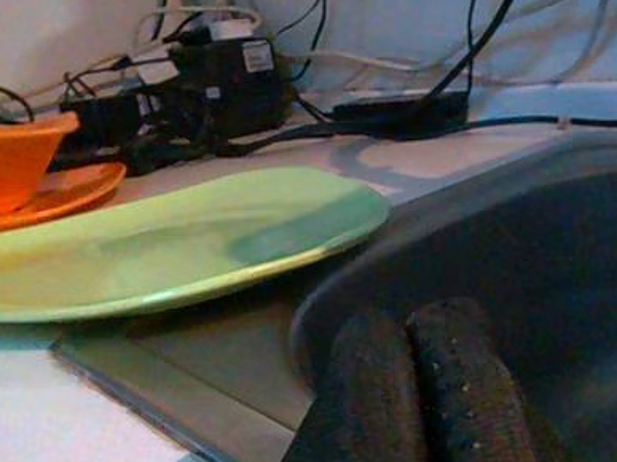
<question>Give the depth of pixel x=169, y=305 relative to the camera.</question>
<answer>9.5 inches</answer>
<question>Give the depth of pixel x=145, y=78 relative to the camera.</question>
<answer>30.5 inches</answer>
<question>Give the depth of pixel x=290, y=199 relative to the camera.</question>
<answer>15.6 inches</answer>
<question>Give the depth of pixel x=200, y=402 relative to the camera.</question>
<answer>7.4 inches</answer>
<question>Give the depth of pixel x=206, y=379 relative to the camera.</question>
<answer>8.1 inches</answer>
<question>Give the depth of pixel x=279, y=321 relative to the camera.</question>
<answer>9.8 inches</answer>
